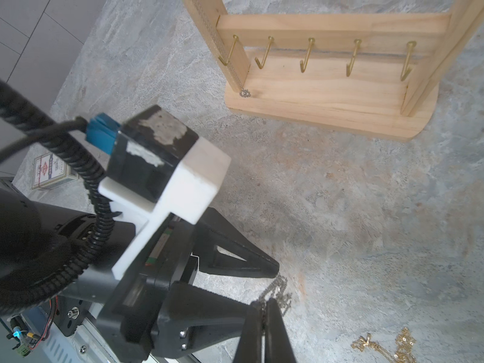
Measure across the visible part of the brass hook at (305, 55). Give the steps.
Real span ≈ 3.3 cm
Endpoints: (301, 71), (311, 37)
Span in the image = √((311 - 301)² + (71 - 37)²) = 35 px
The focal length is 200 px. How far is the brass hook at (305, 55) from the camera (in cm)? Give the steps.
Depth = focal length · real span / span in the image = 200 · 3.3 / 35 = 18.9 cm
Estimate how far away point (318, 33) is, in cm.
17.9
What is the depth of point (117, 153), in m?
0.09
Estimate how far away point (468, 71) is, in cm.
22.6
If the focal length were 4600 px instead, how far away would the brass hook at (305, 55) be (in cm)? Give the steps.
Depth = focal length · real span / span in the image = 4600 · 3.3 / 35 = 433.7 cm
